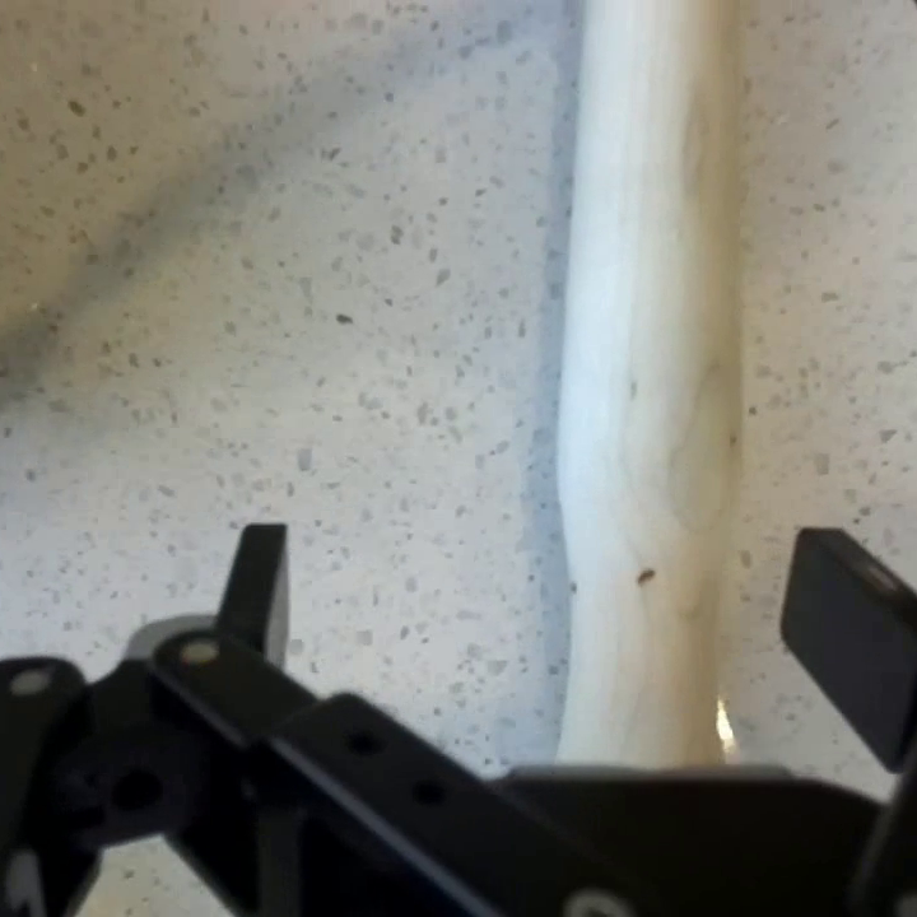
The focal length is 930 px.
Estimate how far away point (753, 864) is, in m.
0.084
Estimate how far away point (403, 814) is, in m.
0.082
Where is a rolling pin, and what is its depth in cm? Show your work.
Pixel: (650, 418)
Endpoints: (562, 383), (739, 383)
Apparent size = 739 - 562 = 177 px
Physical size ≈ 3.6 cm
Depth = focal length × physical size / apparent size = 930 × 3.6 / 177 = 18.9 cm
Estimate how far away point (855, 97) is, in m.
0.212
